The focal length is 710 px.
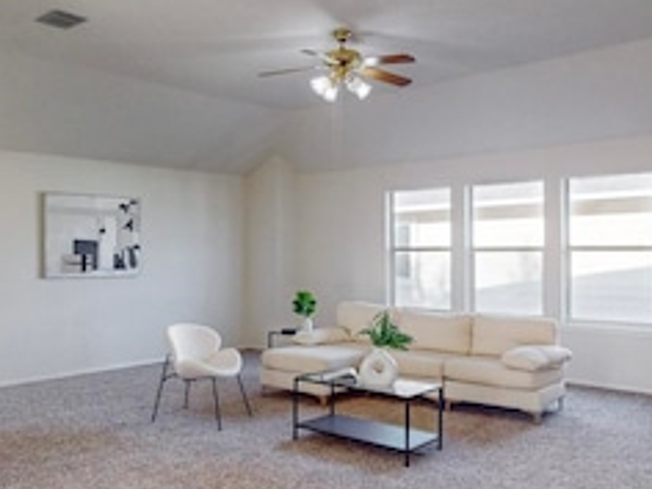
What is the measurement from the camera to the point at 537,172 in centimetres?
745

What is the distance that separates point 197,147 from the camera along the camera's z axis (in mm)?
8283

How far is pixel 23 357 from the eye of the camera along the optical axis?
6.90 m

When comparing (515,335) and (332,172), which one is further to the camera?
(332,172)

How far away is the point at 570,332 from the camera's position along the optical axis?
726cm

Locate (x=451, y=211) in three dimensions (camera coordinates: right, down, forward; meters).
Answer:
(1.33, -0.36, 8.08)

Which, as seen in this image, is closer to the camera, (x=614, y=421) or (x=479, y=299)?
(x=614, y=421)

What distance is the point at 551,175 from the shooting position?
7366mm

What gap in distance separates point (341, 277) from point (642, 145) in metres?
3.63

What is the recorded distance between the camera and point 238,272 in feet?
31.7

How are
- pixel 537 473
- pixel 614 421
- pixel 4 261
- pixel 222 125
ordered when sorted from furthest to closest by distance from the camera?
pixel 222 125 > pixel 4 261 > pixel 614 421 > pixel 537 473

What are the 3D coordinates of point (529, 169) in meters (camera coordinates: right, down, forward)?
(1.99, -0.75, 7.49)

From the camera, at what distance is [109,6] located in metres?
4.64

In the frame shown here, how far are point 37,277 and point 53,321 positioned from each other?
509mm

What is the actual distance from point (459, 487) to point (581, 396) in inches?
120

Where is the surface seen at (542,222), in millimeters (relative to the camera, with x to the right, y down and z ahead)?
(2122, -218, 7489)

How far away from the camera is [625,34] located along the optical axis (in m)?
5.54

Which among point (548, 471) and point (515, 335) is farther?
point (515, 335)

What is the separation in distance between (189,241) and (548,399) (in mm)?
4786

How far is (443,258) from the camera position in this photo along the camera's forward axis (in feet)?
27.0

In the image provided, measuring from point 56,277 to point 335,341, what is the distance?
301cm

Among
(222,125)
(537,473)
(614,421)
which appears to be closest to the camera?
(537,473)

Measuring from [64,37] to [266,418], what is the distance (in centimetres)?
334
